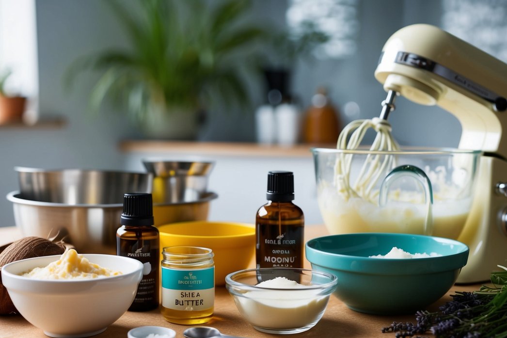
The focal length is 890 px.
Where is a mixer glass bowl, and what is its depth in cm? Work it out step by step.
Pixel: (398, 190)
Edges: (318, 190), (473, 190)
Size in the image = 473 - 318 = 155 px
Real size ~ 18.9 cm
Distance from the camera = focal length * real size / size in the image = 890 * 18.9 / 155 = 108.5 cm
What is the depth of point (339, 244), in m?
1.02
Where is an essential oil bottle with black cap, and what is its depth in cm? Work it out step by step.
Pixel: (141, 248)
Edges: (134, 193), (149, 310)
Size in the image = sqrt((149 - 134)**2 + (310 - 193)**2) = 118 px
Real size ~ 12.3 cm
Distance from the camera = focal length * real size / size in the image = 890 * 12.3 / 118 = 92.8 cm
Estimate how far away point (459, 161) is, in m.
1.08
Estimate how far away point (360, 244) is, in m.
1.03
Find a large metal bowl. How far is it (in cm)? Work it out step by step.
Pixel: (93, 219)
Edges: (15, 223), (206, 216)
Size in the image = sqrt((206 - 15)**2 + (223 - 216)**2) = 191 px
Real size ~ 22.6 cm
Distance from the camera = focal length * real size / size in the image = 890 * 22.6 / 191 = 105.3 cm
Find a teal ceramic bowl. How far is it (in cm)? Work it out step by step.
Pixel: (388, 273)
Edges: (311, 265), (458, 274)
Size in the image = sqrt((458 - 311)**2 + (274 - 265)**2) = 147 px
Real size ~ 15.3 cm
Distance from the camera = focal length * real size / size in the image = 890 * 15.3 / 147 = 92.6 cm
